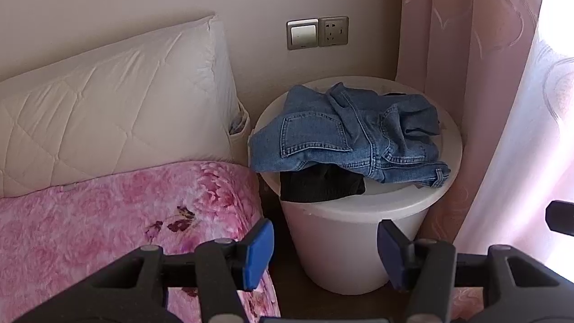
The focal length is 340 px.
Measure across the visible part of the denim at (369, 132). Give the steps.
Physical span: about 35.0 cm
Edges: (267, 124), (430, 138)
Span in the image = sqrt((430 - 267)^2 + (138 - 124)^2) = 164 px
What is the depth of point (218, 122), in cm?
80.2
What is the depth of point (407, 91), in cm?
91.5
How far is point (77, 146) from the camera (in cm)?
64.2
